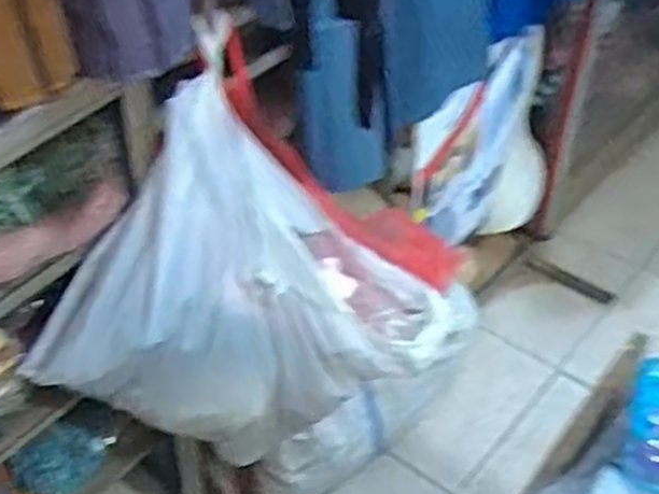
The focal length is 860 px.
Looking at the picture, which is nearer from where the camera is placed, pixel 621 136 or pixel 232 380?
pixel 232 380

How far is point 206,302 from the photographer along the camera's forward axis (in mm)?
929

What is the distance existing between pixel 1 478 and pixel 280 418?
41.7 cm

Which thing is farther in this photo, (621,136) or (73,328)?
(621,136)

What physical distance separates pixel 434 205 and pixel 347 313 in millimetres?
526

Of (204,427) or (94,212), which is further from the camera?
(204,427)

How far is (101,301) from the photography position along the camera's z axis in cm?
92.0

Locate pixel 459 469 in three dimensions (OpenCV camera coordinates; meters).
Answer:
(0.258, 0.448, 1.744)

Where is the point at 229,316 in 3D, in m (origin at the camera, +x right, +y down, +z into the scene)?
(-0.111, 0.078, 0.950)

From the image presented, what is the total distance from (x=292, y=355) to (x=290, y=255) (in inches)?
4.48

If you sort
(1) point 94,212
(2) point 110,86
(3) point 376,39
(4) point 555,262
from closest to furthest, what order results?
(2) point 110,86 < (1) point 94,212 < (3) point 376,39 < (4) point 555,262

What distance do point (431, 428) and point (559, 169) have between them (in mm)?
671

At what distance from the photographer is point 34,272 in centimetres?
90.7

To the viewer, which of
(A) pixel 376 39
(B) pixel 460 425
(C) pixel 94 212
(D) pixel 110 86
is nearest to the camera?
(D) pixel 110 86

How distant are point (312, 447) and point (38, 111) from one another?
790 millimetres

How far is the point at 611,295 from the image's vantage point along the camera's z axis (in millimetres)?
2132

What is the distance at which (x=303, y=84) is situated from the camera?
3.299 ft

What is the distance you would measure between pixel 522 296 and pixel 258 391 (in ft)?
4.13

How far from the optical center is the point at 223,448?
1096 millimetres

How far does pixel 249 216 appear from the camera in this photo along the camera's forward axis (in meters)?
0.95

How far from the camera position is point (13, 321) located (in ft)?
3.32

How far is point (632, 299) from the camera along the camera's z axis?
2.14 metres

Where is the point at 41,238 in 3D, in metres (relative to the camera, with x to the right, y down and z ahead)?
(-0.307, -0.010, 0.887)
